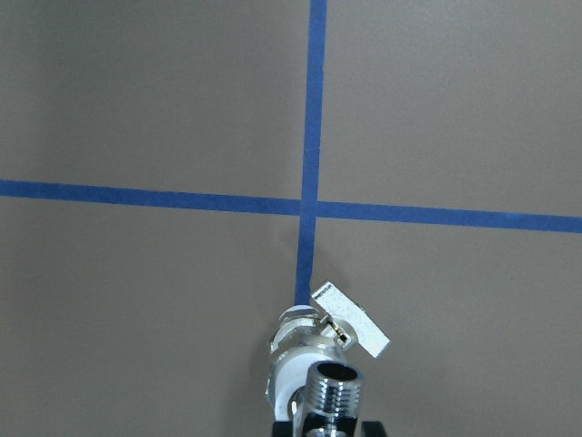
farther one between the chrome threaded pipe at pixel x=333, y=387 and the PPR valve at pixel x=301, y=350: PPR valve
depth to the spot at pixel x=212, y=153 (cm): 25.6
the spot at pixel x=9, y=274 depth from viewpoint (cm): 26.3
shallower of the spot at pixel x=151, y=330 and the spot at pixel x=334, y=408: spot at pixel x=334, y=408
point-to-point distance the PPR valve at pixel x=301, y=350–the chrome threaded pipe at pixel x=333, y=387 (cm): 5.0
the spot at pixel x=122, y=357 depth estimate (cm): 26.8
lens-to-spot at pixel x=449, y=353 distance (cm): 26.8
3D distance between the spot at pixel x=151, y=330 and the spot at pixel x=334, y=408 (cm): 16.2
